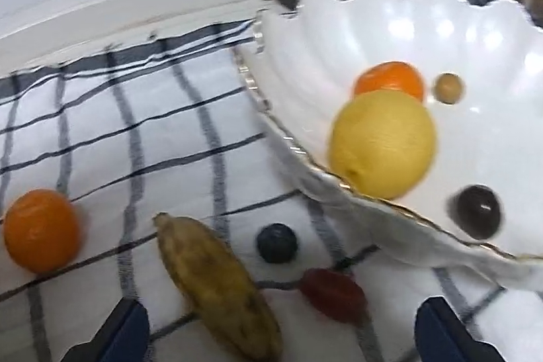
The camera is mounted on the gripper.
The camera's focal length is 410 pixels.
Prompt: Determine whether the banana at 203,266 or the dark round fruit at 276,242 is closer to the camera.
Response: The banana, it seems.

